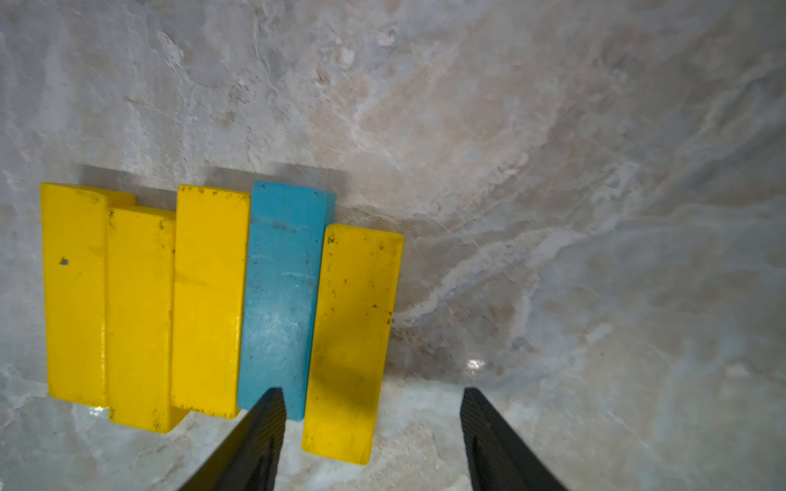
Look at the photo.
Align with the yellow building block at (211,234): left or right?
The answer is left.
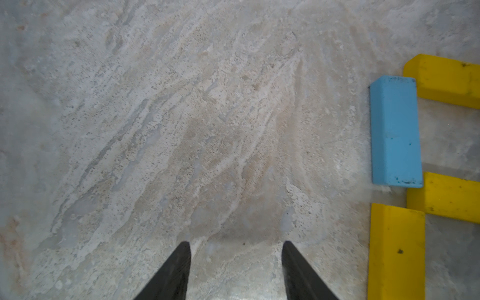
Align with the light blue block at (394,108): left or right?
The answer is right.
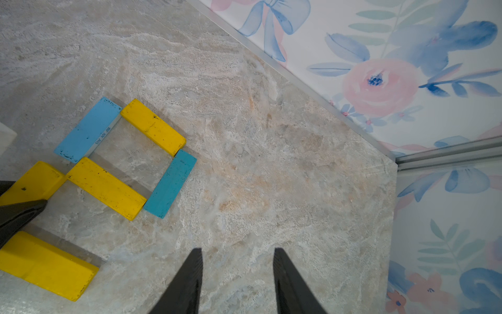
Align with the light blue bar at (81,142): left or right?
The answer is left.
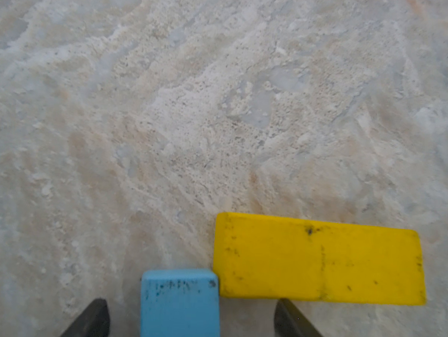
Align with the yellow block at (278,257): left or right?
The answer is right.
